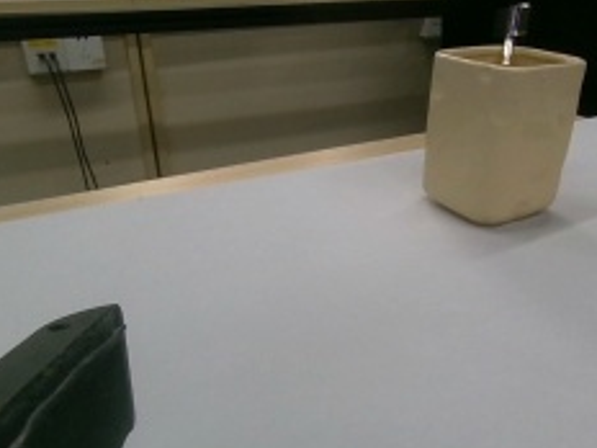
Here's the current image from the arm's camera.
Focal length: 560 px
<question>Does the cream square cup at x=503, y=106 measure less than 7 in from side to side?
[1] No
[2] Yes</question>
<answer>2</answer>
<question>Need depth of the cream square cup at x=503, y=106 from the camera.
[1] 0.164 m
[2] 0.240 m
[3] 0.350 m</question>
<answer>3</answer>
